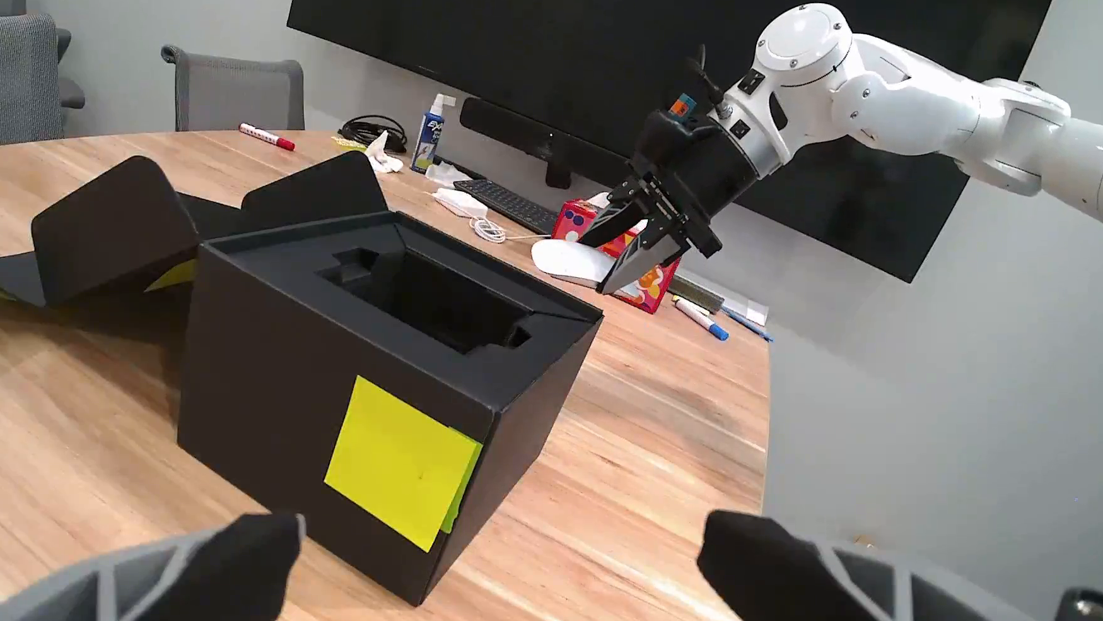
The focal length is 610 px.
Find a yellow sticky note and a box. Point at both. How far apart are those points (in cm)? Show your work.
Yellow sticky note: at (397, 464), depth ≈ 35.4 cm
Box: at (375, 373), depth ≈ 33.7 cm
Difference across the image ≈ 5.4 cm
Depth difference = 35.4 - 33.7 = 1.7 cm
Straight-line distance = sqrt(difference across the image^2 + depth difference^2) = sqrt(5.4^2 + 1.7^2) = 5.7 cm
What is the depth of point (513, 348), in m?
0.435
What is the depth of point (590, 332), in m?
0.483
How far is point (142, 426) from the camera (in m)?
0.420
